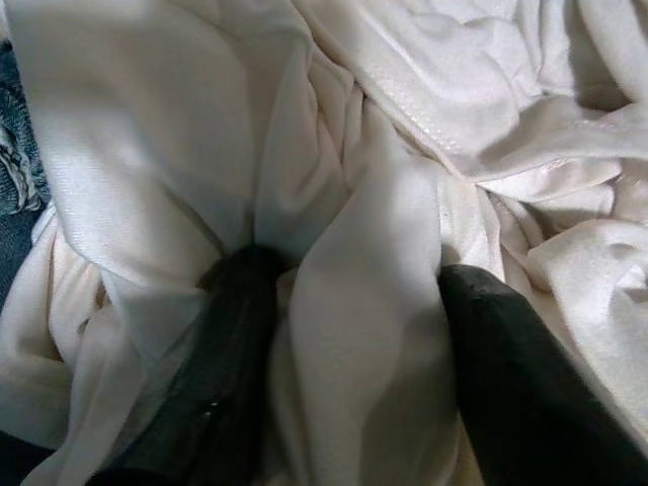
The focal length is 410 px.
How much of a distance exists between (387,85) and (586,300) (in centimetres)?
7.2

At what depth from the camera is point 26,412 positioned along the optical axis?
9.9 cm

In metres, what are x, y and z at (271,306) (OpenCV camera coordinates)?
(-0.010, 0.013, 0.081)

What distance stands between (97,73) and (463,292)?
84mm

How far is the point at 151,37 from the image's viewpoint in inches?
3.34

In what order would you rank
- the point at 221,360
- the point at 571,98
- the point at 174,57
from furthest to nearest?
the point at 571,98 > the point at 174,57 > the point at 221,360

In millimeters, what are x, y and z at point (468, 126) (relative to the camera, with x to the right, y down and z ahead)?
(38, -29, 107)

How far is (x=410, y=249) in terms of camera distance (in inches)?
3.27

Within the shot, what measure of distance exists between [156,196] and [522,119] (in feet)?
0.33

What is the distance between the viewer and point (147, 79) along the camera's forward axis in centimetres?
8.6

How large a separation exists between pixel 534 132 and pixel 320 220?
0.225 feet

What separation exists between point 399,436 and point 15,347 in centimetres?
9.1

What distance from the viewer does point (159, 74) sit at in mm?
87

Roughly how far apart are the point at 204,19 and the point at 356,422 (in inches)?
3.48

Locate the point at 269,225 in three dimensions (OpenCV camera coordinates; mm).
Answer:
(-12, -3, 92)

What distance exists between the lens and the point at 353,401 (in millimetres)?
67

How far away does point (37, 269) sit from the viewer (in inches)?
3.72

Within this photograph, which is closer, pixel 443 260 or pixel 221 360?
pixel 221 360

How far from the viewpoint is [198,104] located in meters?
0.09

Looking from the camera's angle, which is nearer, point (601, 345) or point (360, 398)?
point (360, 398)

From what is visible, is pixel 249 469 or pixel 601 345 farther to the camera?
pixel 601 345

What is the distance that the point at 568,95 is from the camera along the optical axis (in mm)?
124

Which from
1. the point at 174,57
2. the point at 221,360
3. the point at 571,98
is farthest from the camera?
the point at 571,98
